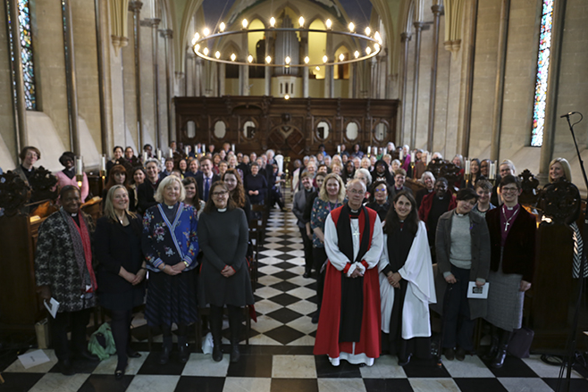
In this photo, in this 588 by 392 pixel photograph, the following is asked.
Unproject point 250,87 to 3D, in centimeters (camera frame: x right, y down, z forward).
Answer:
(-311, -781, 2937)

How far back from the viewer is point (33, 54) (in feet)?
28.8

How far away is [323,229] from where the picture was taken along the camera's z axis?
181 inches

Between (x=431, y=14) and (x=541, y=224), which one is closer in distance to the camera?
(x=541, y=224)

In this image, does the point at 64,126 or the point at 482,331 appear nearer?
the point at 482,331

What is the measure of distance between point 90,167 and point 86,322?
291 inches

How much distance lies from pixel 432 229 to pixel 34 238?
180 inches

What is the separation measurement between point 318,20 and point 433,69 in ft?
56.5

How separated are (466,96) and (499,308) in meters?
8.37

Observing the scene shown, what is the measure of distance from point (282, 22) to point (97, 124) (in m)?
20.5

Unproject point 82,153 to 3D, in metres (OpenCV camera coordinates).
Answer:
(-5.23, -1.06, 10.10)

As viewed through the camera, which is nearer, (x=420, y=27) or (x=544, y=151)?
(x=544, y=151)

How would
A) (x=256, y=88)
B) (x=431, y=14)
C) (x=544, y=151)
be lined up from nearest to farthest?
1. (x=544, y=151)
2. (x=431, y=14)
3. (x=256, y=88)

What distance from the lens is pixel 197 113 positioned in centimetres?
2004

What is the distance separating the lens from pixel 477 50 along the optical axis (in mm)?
10690

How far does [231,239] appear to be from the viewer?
372 cm

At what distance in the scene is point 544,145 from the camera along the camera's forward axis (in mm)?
7616

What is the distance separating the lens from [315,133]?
20221 mm

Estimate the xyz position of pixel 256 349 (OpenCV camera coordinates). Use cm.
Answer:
(-37, 150, 404)

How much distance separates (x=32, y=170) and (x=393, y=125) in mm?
17129

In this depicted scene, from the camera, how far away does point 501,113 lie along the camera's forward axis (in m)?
9.71

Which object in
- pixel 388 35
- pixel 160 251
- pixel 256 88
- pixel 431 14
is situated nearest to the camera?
pixel 160 251

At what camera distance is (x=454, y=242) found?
3.84 m
